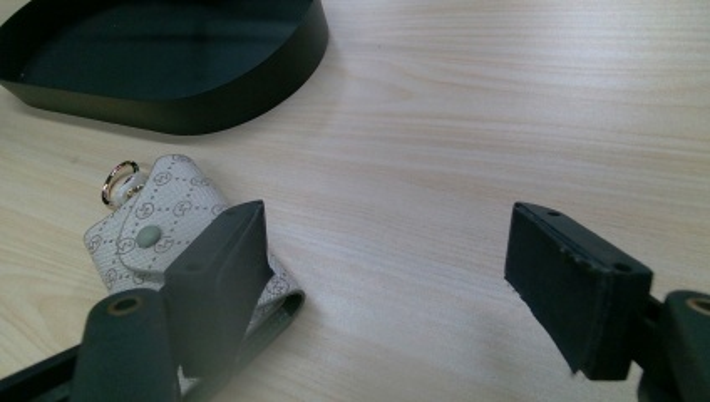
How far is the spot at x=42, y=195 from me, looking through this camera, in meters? ~0.225 m
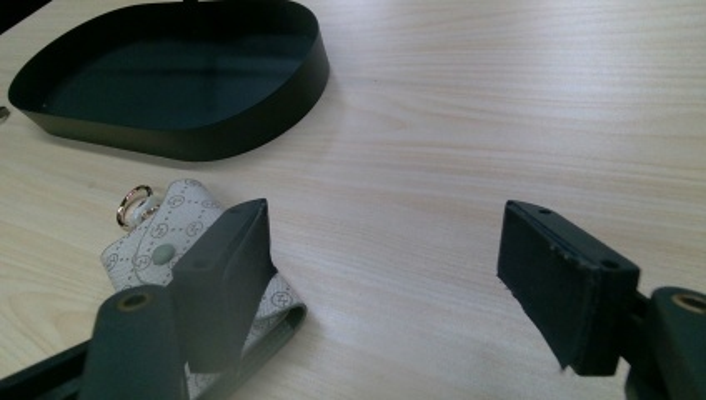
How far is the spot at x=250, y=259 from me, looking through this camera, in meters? ~0.087 m
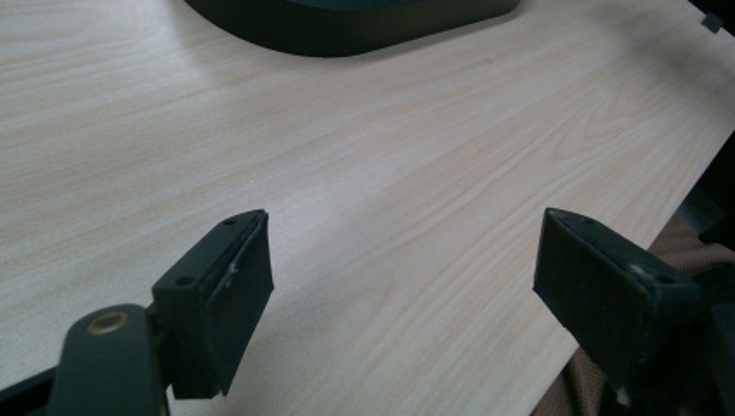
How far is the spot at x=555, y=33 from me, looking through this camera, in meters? ~0.306 m
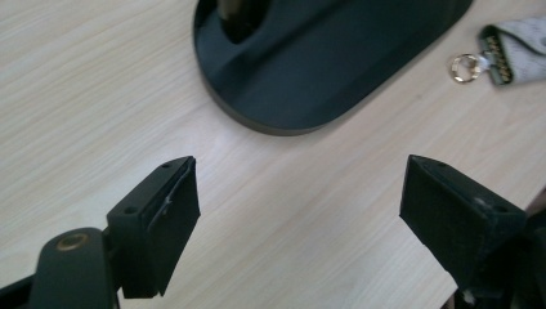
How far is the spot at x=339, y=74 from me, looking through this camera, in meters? ~0.256 m
